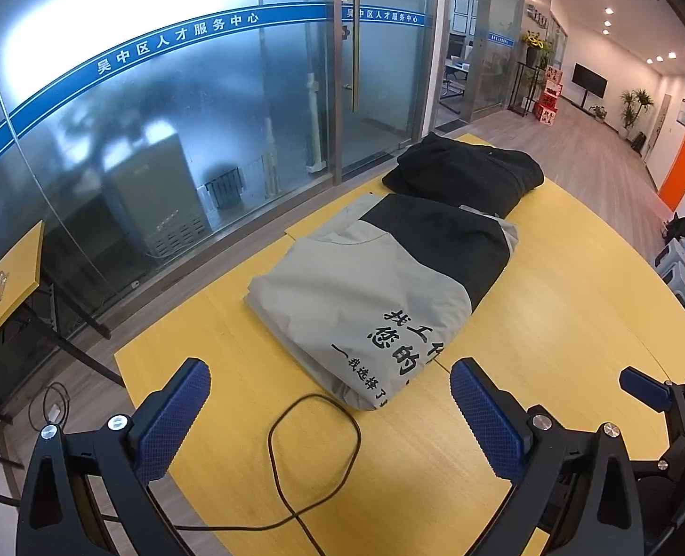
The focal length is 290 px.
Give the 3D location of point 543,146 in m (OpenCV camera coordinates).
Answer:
(2.583, -1.666, 2.738)

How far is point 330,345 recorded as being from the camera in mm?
298

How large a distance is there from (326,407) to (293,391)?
1.73 inches

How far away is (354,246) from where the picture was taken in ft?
1.280

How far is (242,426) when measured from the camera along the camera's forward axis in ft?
0.970

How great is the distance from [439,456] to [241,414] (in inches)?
9.39

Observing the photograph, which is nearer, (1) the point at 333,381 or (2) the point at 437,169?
(1) the point at 333,381

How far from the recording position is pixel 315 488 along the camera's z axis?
254 mm

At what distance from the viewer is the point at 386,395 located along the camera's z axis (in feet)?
0.847

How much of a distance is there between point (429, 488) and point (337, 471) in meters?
0.107

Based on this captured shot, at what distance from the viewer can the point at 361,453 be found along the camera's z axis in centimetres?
27.9

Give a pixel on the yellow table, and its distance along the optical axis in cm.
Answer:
[556, 324], 38.6 cm

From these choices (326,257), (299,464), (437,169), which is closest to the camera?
(299,464)

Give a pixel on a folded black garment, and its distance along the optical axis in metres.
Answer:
(467, 172), 0.512 metres

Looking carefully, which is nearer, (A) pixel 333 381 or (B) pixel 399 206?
(A) pixel 333 381

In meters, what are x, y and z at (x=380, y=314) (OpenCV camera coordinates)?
(0.045, 0.043, 0.339)

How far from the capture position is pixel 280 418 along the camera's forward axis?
303 mm

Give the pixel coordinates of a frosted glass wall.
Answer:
(203, 108)

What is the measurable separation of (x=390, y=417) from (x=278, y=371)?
147 mm

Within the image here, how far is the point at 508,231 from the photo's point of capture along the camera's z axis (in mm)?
438

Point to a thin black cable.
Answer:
[317,443]
